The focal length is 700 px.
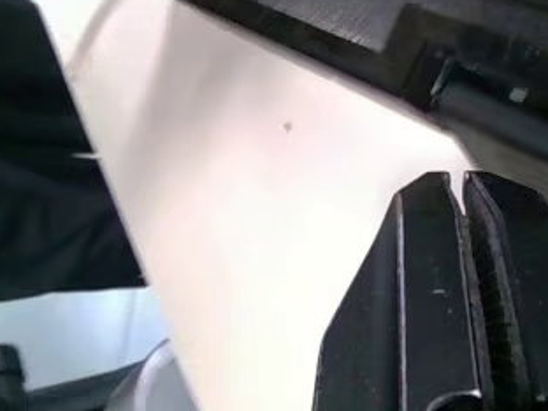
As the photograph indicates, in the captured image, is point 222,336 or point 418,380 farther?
point 222,336

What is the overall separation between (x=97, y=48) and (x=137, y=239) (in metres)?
0.064

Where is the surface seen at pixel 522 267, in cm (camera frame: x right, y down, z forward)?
(2.5, 0.6, 6.7)

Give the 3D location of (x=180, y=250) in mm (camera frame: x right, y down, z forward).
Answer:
(-21, 10, 168)

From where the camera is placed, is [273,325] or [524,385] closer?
[524,385]

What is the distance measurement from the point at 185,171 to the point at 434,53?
0.098 meters

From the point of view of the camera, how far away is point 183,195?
0.170 m

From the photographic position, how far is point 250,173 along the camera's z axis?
0.513ft

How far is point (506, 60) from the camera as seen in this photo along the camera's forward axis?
77 mm

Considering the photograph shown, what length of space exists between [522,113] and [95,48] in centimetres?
15.9

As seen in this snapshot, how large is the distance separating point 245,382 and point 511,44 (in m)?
0.094

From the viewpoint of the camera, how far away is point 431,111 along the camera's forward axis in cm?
8.3

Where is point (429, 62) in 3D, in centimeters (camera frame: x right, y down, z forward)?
(1.9, -1.8, 8.3)

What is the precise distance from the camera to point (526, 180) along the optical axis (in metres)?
0.081

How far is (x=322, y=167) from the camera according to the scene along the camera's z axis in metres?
0.141

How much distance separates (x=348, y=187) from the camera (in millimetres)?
135

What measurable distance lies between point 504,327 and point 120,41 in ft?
0.532

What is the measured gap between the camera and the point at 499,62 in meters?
0.078

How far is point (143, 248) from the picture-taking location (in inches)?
6.93

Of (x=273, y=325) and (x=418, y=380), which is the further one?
(x=273, y=325)
